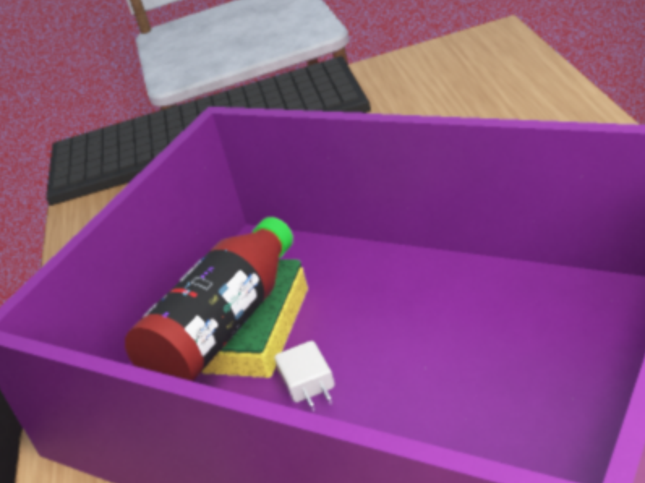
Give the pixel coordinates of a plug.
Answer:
[305, 373]

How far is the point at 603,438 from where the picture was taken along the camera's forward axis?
1.782 ft

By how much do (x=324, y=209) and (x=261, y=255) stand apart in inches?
5.18

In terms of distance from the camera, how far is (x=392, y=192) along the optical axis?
0.71 meters

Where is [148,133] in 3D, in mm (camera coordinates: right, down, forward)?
(-195, -121, 974)

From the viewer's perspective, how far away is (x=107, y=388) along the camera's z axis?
0.51 m

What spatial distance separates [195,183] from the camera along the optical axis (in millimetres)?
733

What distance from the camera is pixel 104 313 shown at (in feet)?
2.14

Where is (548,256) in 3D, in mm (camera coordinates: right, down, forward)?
(167, 12, 678)

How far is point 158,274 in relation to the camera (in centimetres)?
70.3

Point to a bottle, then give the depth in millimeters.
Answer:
[209, 303], 588 millimeters

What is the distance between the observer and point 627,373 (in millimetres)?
581

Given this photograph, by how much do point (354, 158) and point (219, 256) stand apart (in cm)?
14.8

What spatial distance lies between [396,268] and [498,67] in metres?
0.34

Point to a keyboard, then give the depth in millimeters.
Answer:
(151,133), 979 millimeters

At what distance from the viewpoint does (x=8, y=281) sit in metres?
2.20
